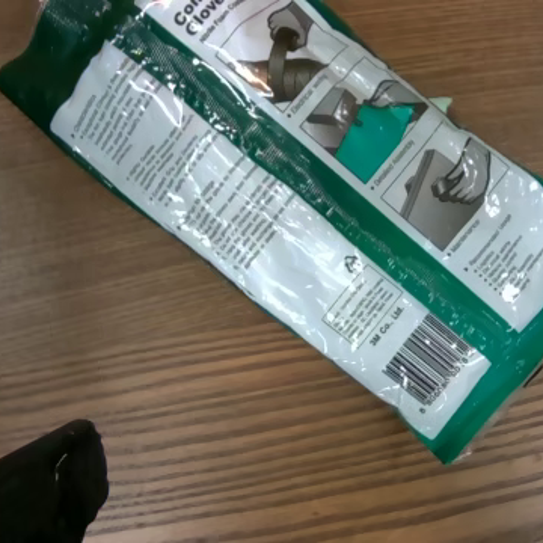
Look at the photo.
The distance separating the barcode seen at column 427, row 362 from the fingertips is 0.143 m.
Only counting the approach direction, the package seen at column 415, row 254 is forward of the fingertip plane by 0.135 m.
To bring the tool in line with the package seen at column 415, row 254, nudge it right.
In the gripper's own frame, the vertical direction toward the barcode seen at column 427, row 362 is down.
